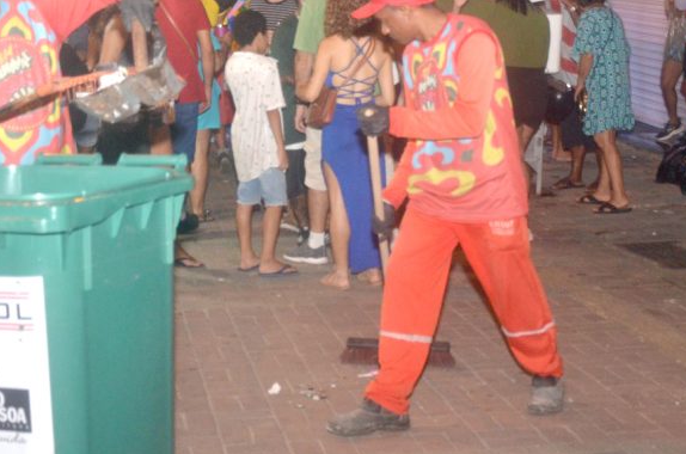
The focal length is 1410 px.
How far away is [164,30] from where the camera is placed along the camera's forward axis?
9412mm

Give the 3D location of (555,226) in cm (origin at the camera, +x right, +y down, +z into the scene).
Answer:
(162, -1, 1074)

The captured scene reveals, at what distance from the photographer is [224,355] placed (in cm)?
737

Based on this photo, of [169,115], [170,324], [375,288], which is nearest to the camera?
[170,324]

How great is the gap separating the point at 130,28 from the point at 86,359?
5.17 feet

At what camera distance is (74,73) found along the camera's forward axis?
9.57 meters

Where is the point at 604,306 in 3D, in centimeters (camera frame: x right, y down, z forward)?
(153, 47, 828)

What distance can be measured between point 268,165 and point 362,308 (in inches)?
54.6

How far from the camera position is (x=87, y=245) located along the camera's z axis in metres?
3.72

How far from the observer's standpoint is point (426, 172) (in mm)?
5871

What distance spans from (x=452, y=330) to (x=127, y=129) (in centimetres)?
319

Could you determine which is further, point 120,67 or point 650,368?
point 650,368

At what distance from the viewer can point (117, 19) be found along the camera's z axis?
816 centimetres

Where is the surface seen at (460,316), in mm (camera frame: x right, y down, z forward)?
(679, 514, 8145)

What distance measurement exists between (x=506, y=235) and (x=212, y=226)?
18.1 ft

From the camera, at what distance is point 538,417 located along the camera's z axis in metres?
6.27

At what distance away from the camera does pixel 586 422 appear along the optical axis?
6.19m

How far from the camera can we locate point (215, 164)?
14.4 metres

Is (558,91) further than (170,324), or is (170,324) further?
(558,91)

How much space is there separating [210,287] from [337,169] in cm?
128

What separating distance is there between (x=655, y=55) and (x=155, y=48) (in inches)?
439

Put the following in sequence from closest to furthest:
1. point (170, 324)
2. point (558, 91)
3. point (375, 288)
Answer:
point (170, 324)
point (375, 288)
point (558, 91)

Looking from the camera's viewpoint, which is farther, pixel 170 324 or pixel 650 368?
pixel 650 368
